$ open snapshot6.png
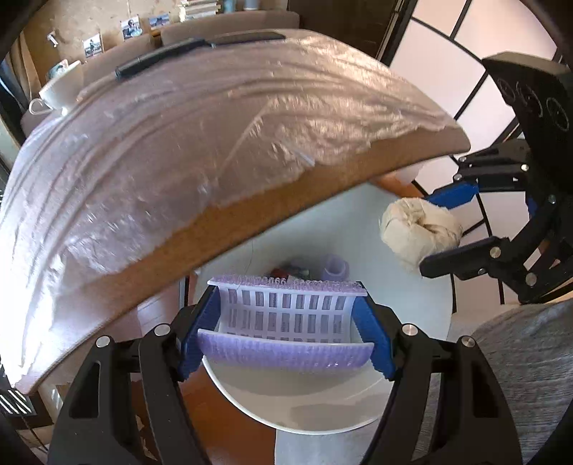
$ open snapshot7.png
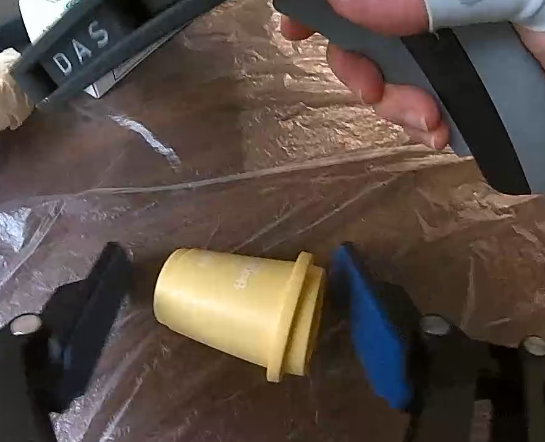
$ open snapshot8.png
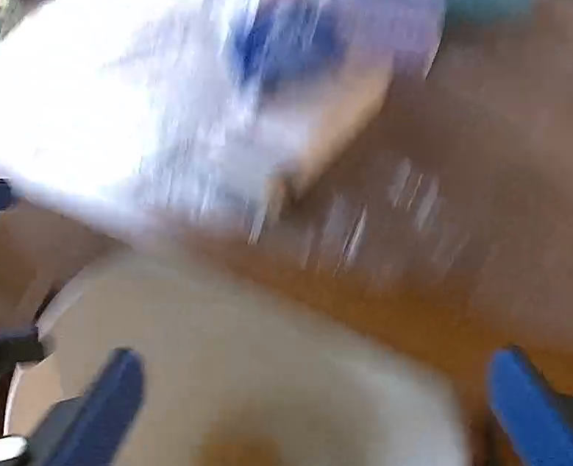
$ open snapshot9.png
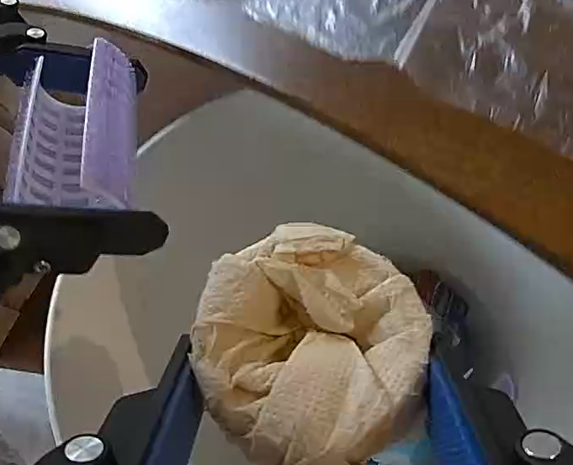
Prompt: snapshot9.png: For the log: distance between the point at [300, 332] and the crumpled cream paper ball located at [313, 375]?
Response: approximately 1.5 cm

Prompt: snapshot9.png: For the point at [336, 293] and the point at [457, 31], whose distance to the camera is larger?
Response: the point at [457, 31]

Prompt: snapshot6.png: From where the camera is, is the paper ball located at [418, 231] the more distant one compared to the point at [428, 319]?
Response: no

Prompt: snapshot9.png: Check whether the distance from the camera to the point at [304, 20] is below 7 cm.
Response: no

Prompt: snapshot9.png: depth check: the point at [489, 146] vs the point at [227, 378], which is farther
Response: the point at [489, 146]

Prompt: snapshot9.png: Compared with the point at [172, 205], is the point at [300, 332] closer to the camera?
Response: yes

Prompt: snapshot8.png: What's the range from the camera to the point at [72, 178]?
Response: approximately 23.3 cm

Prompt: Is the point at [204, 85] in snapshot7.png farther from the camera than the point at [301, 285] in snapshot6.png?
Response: yes

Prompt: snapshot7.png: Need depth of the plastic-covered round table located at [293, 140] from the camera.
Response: approximately 13.8 cm

